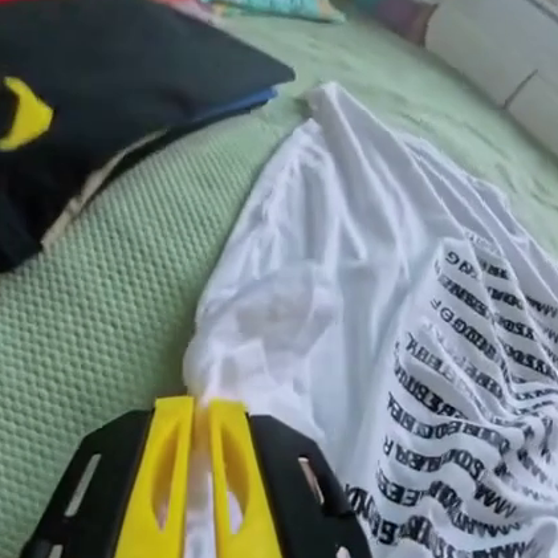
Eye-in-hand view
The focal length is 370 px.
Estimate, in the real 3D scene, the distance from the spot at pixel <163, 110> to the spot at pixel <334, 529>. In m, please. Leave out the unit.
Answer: 0.264
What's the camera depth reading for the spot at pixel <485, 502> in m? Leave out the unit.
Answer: 0.192
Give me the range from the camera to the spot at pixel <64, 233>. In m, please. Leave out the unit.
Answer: 0.226
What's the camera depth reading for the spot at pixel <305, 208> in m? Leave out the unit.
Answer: 0.294
